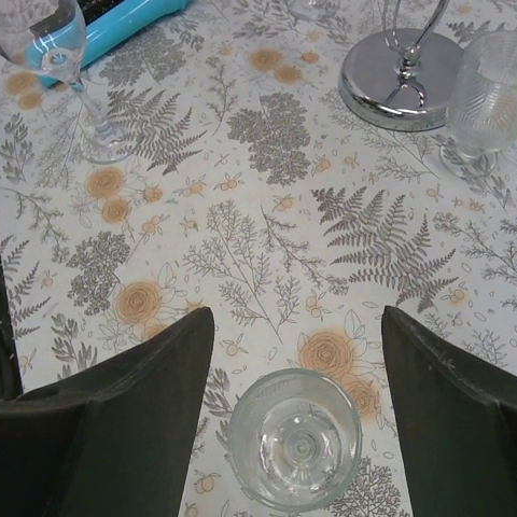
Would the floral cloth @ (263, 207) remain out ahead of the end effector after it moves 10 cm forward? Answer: yes
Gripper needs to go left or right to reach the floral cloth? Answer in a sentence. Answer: Relative to the gripper, the floral cloth is on the left.
